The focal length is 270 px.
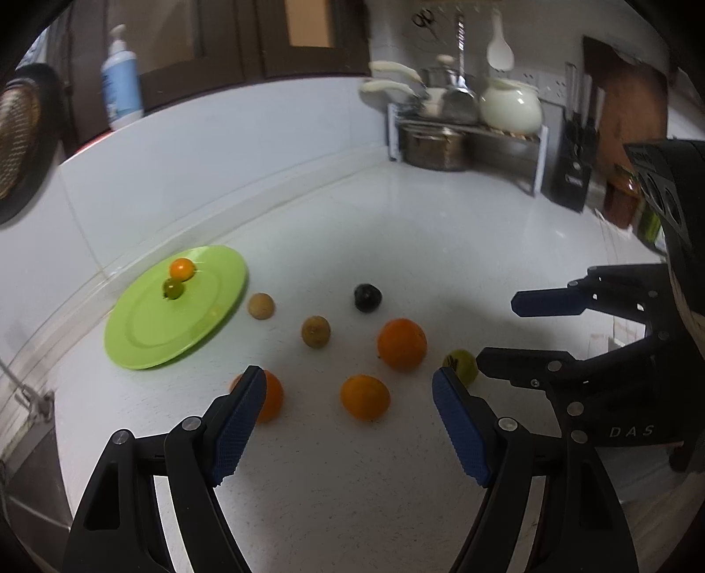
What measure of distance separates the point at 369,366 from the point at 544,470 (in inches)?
6.63

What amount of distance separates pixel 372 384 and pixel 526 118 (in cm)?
59.3

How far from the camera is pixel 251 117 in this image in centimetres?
36.8

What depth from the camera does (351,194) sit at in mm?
497

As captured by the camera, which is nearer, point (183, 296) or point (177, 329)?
point (177, 329)

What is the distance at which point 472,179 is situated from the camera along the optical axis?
549 millimetres

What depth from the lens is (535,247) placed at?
12.78 inches

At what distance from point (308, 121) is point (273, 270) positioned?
0.35m

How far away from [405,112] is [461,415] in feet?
2.38

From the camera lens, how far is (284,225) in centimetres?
42.1

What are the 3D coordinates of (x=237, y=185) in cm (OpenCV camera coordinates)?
(-19.8, -20.2, 41.7)

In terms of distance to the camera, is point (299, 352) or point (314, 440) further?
point (299, 352)

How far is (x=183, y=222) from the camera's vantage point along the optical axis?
0.37 meters

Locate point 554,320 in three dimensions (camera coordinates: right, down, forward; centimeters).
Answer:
(21.7, 2.2, 22.5)

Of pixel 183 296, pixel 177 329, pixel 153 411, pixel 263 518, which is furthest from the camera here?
pixel 183 296

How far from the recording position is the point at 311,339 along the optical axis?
22.1cm

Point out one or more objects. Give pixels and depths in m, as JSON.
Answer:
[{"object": "green plate", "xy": [146, 334], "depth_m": 0.255}, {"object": "small orange fruit", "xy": [182, 268], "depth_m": 0.312}]

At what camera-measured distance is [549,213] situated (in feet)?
1.35
